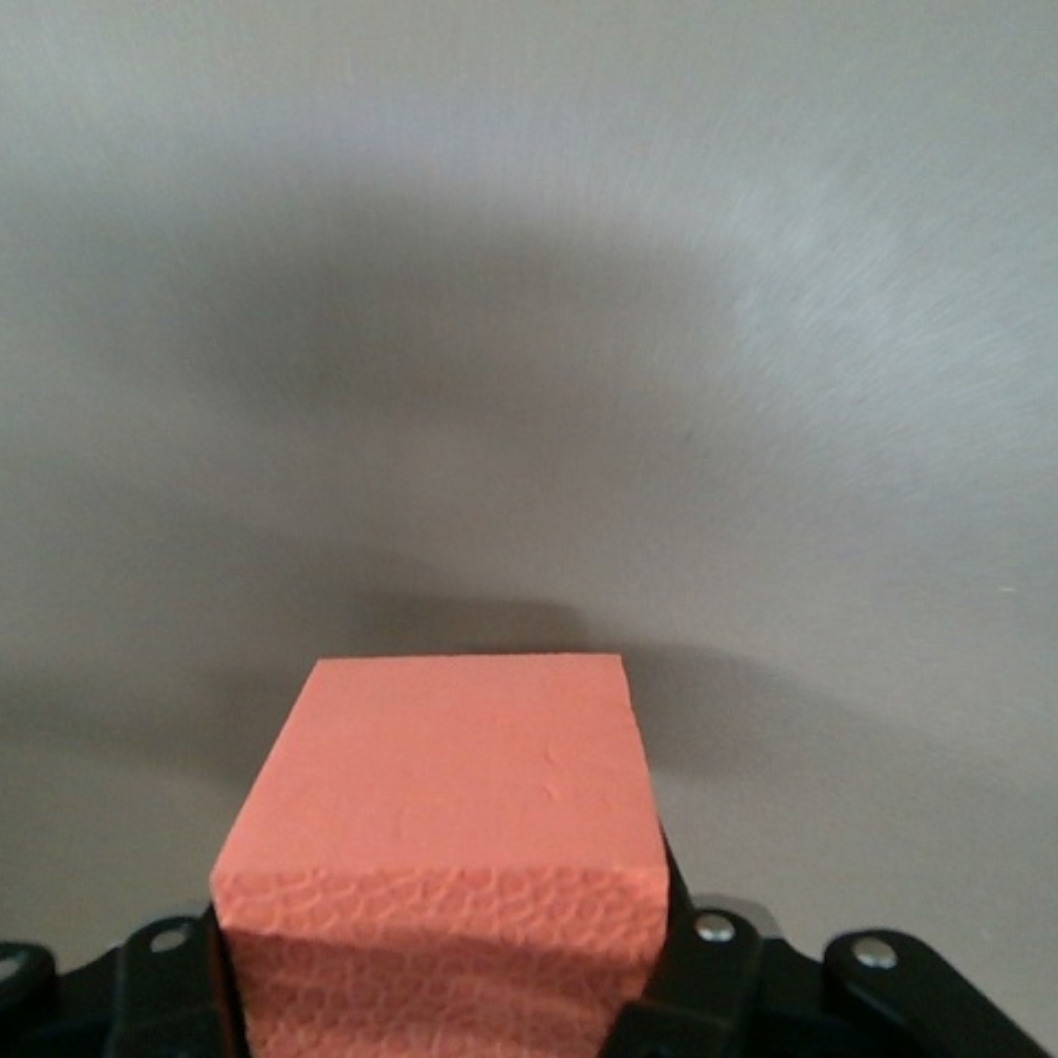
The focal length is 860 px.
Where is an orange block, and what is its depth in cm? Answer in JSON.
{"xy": [441, 882], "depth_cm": 11.4}
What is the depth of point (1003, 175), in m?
0.164
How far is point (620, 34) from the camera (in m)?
0.164
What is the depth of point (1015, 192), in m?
0.165
